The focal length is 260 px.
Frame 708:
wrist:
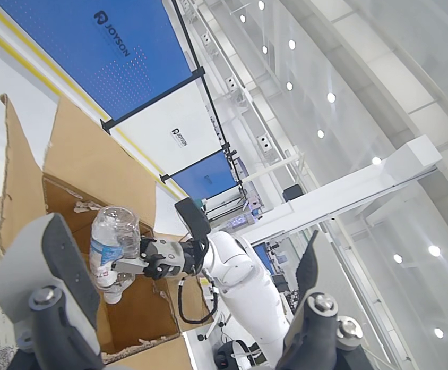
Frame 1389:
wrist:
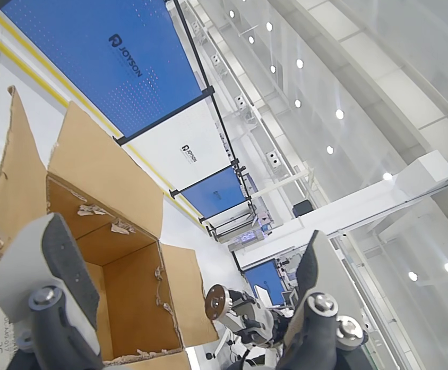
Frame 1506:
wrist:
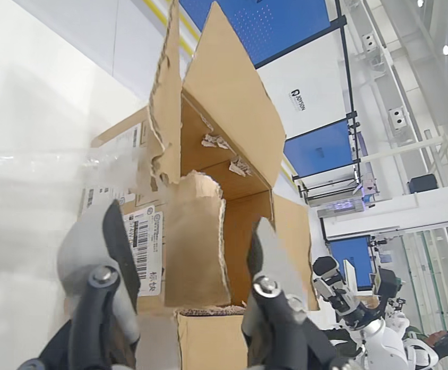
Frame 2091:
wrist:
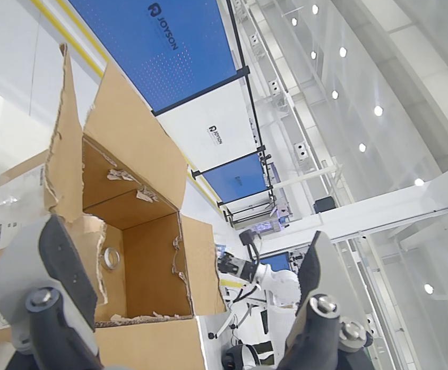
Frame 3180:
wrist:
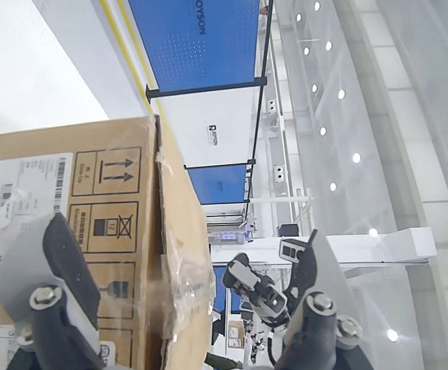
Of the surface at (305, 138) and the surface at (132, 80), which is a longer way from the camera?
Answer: surface at (305, 138)
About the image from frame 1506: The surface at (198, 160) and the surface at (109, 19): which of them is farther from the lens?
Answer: surface at (109, 19)
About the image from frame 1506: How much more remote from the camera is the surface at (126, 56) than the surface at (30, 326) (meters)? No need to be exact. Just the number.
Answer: 1.3
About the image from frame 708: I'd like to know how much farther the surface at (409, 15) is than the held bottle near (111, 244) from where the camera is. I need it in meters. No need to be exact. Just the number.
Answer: 6.1
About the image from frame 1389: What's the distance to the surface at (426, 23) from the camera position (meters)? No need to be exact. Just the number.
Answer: 6.2
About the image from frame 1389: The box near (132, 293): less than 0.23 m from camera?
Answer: nope
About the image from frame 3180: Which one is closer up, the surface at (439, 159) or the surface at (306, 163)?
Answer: surface at (439, 159)
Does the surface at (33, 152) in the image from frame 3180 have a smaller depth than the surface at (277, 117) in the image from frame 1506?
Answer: yep
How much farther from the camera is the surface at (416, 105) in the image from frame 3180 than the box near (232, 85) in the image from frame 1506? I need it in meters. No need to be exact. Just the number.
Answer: 6.0
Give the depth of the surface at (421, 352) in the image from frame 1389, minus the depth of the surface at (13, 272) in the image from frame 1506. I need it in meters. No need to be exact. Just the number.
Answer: 6.2
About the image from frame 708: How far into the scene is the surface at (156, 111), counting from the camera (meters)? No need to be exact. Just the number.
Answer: 2.8
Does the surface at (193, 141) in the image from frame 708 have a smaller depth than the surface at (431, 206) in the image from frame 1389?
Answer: yep
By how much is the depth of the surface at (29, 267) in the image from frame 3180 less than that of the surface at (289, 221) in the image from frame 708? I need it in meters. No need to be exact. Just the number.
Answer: 6.7
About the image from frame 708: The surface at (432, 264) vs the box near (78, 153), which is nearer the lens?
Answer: box near (78, 153)
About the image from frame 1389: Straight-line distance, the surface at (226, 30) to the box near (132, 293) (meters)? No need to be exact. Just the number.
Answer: 10.6
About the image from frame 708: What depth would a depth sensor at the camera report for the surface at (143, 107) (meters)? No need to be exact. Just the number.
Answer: 2.6
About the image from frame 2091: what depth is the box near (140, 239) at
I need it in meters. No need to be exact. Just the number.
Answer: 0.6
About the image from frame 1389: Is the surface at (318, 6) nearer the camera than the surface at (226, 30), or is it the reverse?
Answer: surface at (318, 6)
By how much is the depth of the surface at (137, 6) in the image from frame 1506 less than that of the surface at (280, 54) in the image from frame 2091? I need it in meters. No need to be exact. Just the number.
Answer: 7.1
